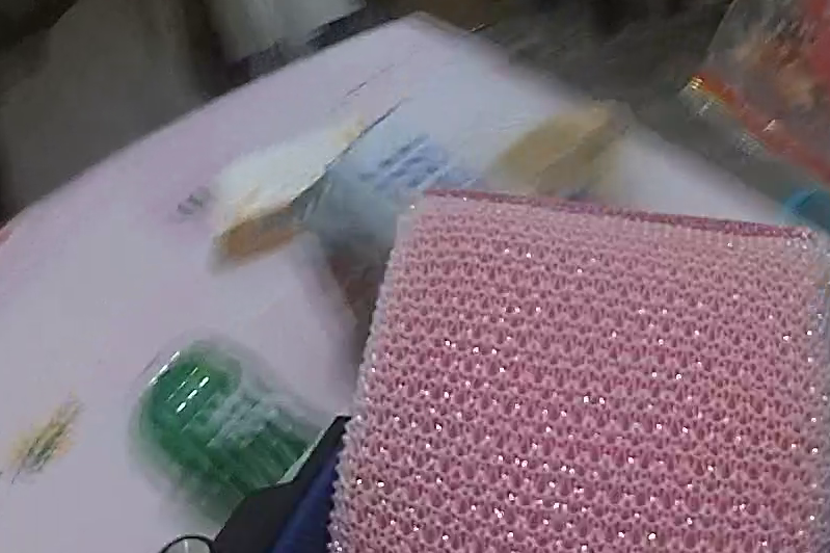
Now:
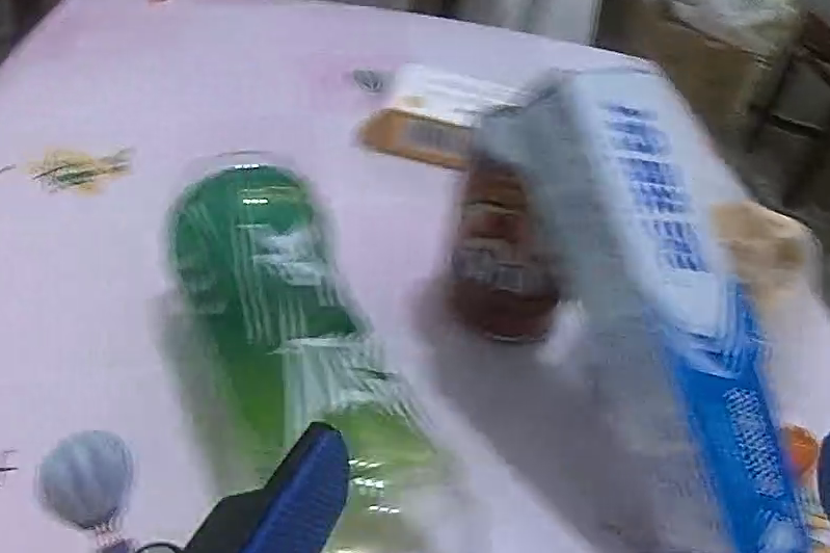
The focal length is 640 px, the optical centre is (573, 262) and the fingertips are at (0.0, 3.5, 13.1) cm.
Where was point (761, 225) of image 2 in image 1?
[565, 133]
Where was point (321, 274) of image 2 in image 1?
[273, 404]
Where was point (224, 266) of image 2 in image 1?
[208, 446]
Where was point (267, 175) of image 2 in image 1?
[188, 359]
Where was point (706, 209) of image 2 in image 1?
[509, 156]
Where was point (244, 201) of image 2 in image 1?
[189, 393]
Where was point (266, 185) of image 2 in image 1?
[194, 368]
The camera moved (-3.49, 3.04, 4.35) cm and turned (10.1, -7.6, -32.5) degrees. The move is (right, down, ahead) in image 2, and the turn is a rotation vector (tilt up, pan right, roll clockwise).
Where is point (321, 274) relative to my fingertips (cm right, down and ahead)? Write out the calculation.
Same point in image 1: (273, 404)
Lens distortion: noticeable, but triangulation still works here
Without the rotation = (273, 404) rotated by (-10.1, 7.6, 32.5) degrees = (302, 350)
Parallax in y = 350 - 274 = 76 px
Pixels from centre = 350 - 262 = 88 px
Depth = (focal length * move down - pixels from centre * move ahead) / parallax = (640 * 3.04 - 88 * 4.35) / 76 = (1945.6 - 382.8) / 76 = 1562.8 / 76 = 20.6 cm
Right of the camera ~ -8.6 cm
Down from the camera ~ 0.4 cm
Offset = (right, down, depth) - fingertips = (-8.6, 0.4, 20.6) - (0.0, 3.5, 13.1) = (-8.6, -3.1, 7.5) cm
Between the fingers? no
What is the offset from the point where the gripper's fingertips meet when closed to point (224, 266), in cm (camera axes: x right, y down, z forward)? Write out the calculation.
Same point in image 1: (208, 446)
Lens distortion: too large to triangulate
Depth by eye ~ 20.3 cm
Right of the camera ~ -12.4 cm
Down from the camera ~ 0.1 cm
Offset = (right, down, depth) - fingertips = (-12.4, 0.1, 20.3) - (0.0, 3.5, 13.1) = (-12.4, -3.4, 7.2) cm
Between the fingers? no
